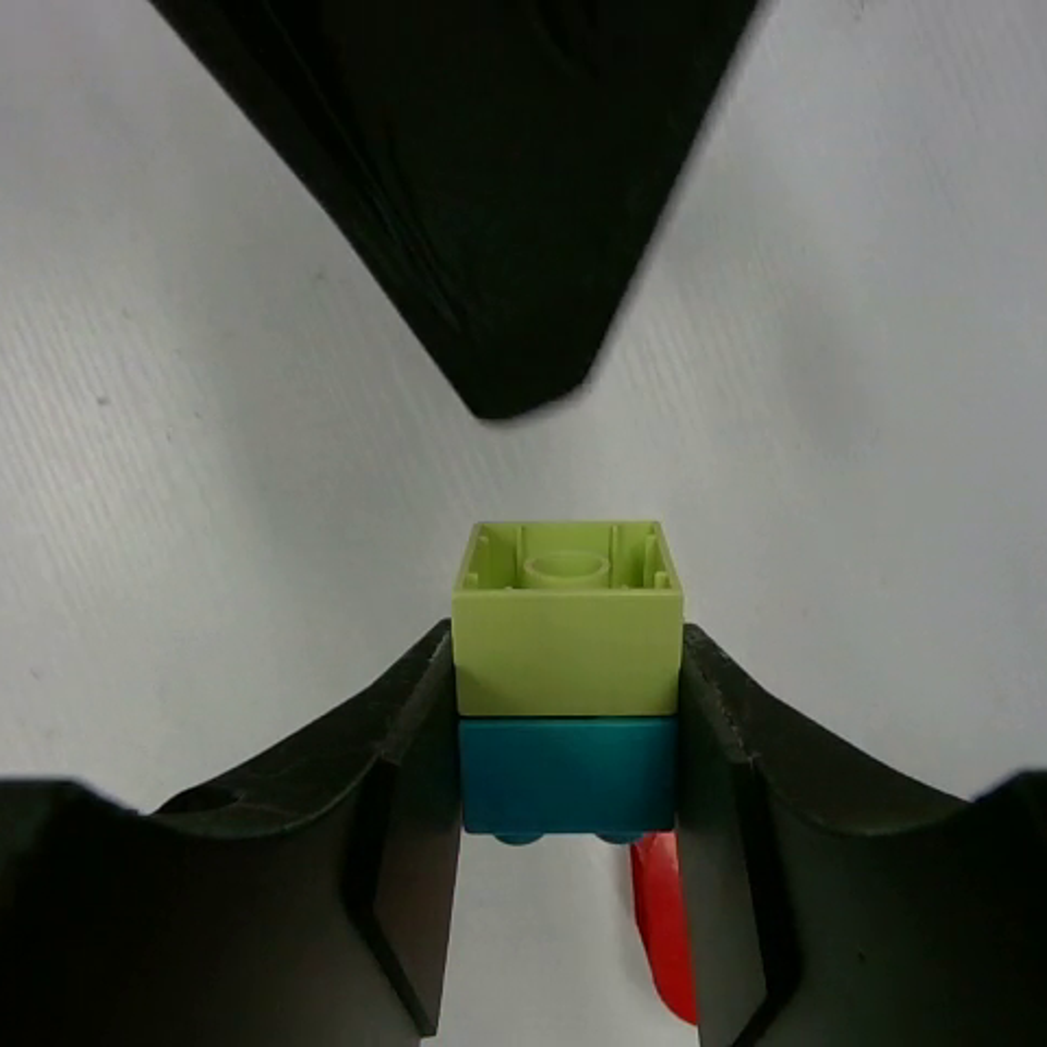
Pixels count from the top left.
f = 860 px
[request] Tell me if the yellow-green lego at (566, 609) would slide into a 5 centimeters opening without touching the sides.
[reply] Yep.
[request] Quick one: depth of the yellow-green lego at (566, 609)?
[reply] 11.5 centimeters.
